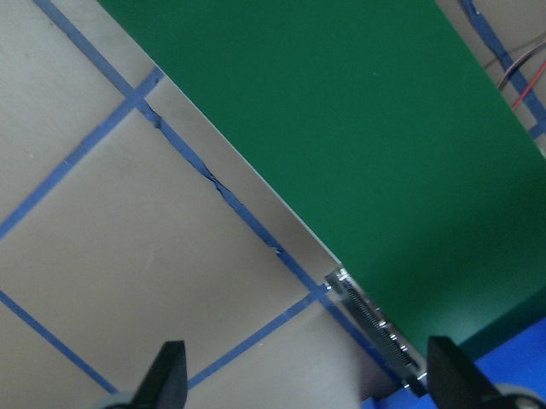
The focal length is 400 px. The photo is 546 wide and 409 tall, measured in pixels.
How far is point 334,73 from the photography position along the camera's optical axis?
0.242m

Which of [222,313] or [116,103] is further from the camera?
[222,313]

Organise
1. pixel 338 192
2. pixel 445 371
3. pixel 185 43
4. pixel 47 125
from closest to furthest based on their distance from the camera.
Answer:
1. pixel 445 371
2. pixel 185 43
3. pixel 338 192
4. pixel 47 125

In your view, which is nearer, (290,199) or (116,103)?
(290,199)

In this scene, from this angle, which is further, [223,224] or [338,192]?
[223,224]

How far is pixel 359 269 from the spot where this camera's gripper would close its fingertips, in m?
0.127

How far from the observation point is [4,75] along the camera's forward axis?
32.3 centimetres

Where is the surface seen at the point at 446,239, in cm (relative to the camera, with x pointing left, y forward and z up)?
(-11.6, 26.9, -2.4)

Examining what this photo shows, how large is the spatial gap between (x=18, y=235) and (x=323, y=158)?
0.295 m

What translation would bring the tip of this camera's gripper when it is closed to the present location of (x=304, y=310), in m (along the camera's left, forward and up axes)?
(-0.016, 0.210, -0.041)

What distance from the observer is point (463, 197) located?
26.2cm

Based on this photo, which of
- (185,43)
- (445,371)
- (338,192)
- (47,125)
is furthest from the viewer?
(47,125)

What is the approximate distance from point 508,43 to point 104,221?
36.0 cm

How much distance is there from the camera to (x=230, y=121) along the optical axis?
25.1cm

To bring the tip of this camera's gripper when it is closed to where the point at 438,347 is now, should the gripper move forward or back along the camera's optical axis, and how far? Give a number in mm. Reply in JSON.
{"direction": "back", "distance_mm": 25}

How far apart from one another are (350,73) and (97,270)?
286mm

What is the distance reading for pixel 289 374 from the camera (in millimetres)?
391

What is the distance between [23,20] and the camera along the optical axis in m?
0.310

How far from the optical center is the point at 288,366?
0.389 m

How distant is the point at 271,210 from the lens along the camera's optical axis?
1.130ft

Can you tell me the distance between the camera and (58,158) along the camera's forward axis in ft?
1.120

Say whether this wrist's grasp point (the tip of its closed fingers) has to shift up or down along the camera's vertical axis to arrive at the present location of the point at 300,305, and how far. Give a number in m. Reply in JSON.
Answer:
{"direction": "down", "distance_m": 0.036}

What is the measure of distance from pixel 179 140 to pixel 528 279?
0.284 metres

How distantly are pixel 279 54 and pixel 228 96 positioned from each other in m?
0.040

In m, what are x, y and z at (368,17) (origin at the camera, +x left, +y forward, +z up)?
(-0.055, 0.232, 0.110)

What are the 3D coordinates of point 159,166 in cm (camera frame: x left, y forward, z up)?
(9.8, 33.8, 3.2)

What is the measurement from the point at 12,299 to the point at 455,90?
16.78 inches
